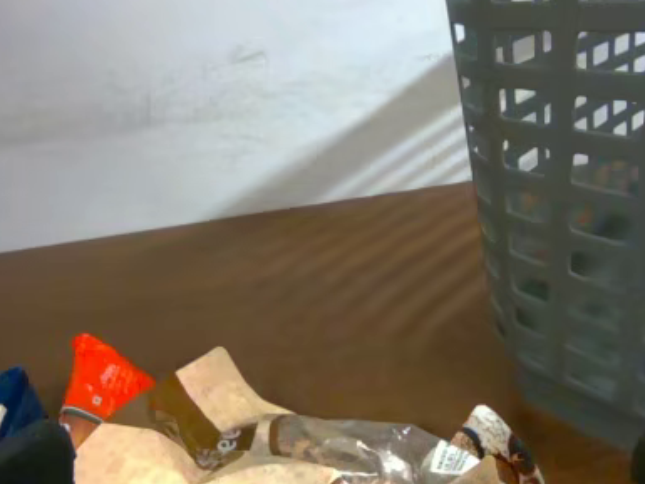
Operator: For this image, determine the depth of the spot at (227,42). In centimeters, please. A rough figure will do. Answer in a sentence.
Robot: The photo places the spot at (227,42) at a depth of 56 centimetres.
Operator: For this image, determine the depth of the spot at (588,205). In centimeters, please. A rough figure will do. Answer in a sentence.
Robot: The photo places the spot at (588,205) at a depth of 20 centimetres.
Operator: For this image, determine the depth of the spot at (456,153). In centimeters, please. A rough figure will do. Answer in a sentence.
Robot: The photo places the spot at (456,153) at a depth of 61 centimetres.
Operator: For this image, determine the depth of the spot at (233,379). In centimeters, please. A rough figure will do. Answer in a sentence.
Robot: The photo places the spot at (233,379) at a depth of 33 centimetres.
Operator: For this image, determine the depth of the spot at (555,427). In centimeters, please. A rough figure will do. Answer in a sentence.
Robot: The photo places the spot at (555,427) at a depth of 30 centimetres.
